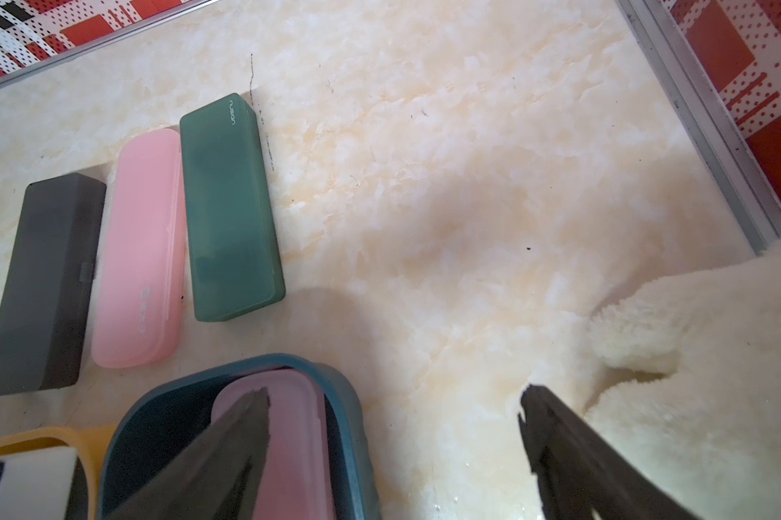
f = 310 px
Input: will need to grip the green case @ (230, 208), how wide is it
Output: 0.082 m
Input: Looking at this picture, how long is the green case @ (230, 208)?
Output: 0.206 m
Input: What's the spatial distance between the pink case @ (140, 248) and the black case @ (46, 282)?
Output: 0.096 m
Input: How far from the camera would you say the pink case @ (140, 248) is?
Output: 0.305 m
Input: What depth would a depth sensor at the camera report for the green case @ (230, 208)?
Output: 0.286 m
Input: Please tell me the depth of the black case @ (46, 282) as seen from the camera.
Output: 0.304 m
